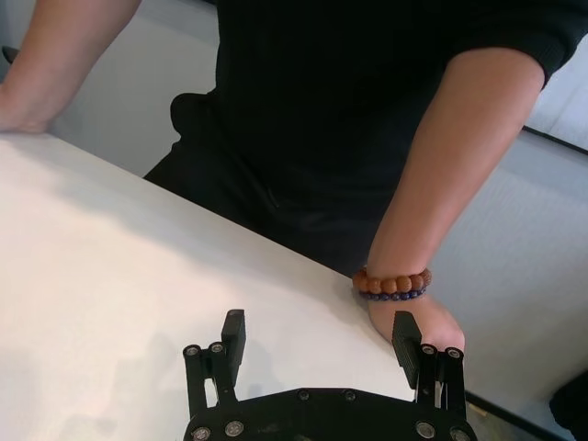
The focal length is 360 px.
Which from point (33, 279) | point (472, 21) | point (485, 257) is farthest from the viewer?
point (485, 257)

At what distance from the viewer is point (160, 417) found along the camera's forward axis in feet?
0.690

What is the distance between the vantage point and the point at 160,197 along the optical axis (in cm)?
42.1

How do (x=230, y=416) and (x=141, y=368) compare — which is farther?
(x=141, y=368)

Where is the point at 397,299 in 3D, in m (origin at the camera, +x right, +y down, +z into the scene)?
(0.093, 0.069, 0.327)

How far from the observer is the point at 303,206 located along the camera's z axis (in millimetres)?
528

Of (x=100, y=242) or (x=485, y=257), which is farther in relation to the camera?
(x=485, y=257)

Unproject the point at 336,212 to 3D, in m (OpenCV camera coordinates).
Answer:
(0.062, -0.015, 0.532)

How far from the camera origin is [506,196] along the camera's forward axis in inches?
45.03

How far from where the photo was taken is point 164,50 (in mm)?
1292

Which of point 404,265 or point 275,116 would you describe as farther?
point 275,116

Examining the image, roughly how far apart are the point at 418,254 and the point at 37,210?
351mm

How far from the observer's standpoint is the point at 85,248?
0.311 meters

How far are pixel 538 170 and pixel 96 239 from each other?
1.212 meters

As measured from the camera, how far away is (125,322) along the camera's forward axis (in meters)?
0.259

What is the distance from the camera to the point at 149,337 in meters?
0.255

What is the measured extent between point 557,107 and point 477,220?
391 mm

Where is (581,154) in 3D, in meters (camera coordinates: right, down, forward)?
(0.836, -0.198, 1.045)

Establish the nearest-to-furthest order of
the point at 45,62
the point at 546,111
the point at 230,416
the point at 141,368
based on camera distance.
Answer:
1. the point at 230,416
2. the point at 141,368
3. the point at 45,62
4. the point at 546,111

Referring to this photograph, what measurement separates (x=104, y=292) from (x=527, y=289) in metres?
1.349

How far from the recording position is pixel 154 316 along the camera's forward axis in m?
0.273

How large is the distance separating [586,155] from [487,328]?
0.659m

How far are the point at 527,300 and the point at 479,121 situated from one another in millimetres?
1193
